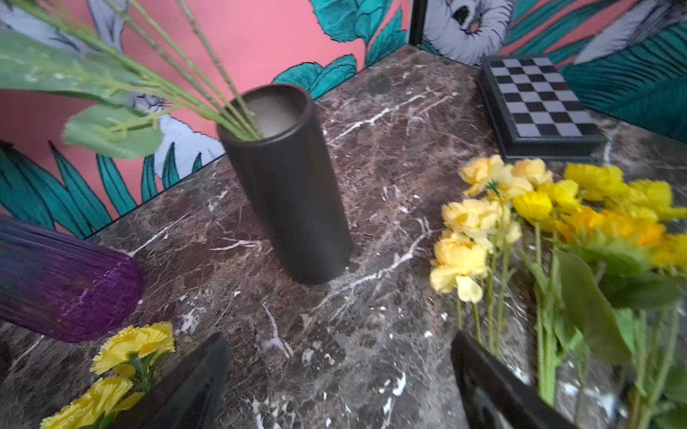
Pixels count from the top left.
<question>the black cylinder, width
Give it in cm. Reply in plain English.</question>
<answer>7.5 centimetres wide.</answer>
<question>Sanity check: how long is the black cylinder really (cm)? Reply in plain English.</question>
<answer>It's about 21.6 centimetres long.</answer>
